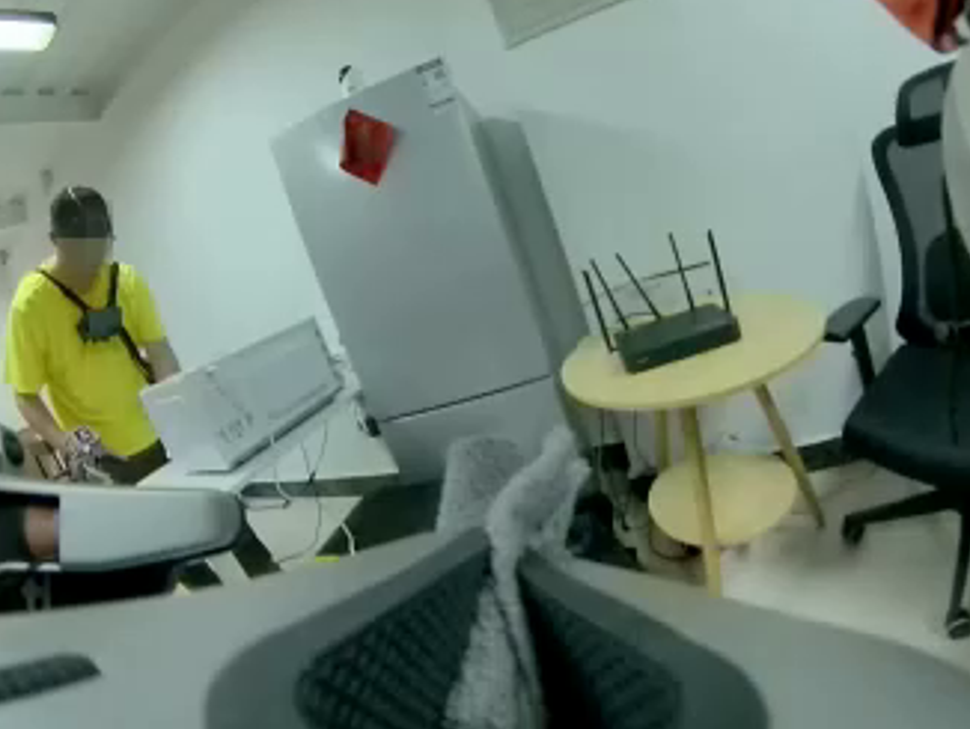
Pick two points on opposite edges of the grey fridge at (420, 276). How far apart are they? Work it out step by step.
True span ~ 72.8 cm
Endpoints: (332, 310), (555, 226)
Apparent span = sqrt((555 - 332)**2 + (310 - 226)**2) = 238 px
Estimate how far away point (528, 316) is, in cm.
112.6
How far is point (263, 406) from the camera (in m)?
1.049
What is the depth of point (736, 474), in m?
1.093
